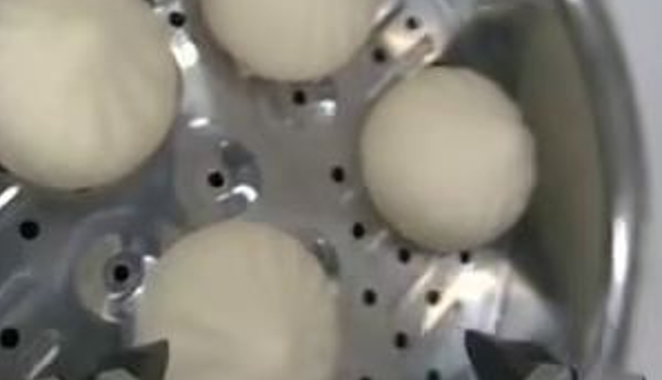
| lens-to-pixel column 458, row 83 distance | 29.9 centimetres |
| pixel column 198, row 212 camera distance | 27.8 centimetres |
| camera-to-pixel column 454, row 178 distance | 28.7 centimetres |
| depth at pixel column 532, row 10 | 31.4 centimetres |
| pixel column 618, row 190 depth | 28.8 centimetres |
